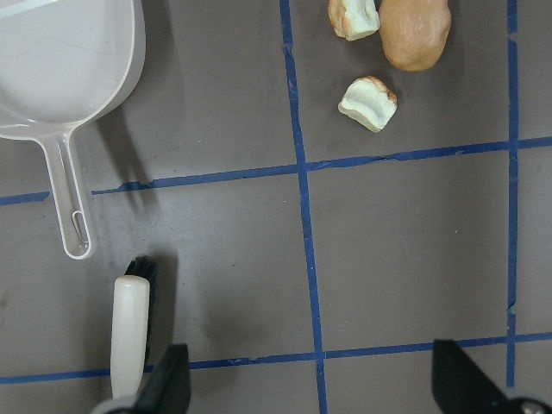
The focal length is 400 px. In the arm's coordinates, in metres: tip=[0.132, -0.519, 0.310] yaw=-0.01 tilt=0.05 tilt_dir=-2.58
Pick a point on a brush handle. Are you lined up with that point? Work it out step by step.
Brush handle: pixel (131, 297)
Spot straight below the gripper: (299, 219)
Error right in the picture ≈ -0.183 m
Error up in the picture ≈ -0.075 m
Picture right, in the arm's axes = (cos(yaw), sin(yaw)) = (cos(-0.01), sin(-0.01)) = (1.000, -0.010)
Picture up, in the arm's axes = (-sin(yaw), cos(yaw)) = (0.010, 1.000)
Move = error right × picture right + error up × picture up = -0.183 × (1.000, -0.010) + (-0.075) × (0.010, 1.000) = (-0.184, -0.073) m
New position = tip + move = (0.132, -0.519) + (-0.184, -0.073) = (-0.052, -0.592) m
Length of the move = √((-0.184)² + (-0.073)²) = 0.198 m
Lined up (within 0.02 m)? 0.198 ≥ 0.02, so no
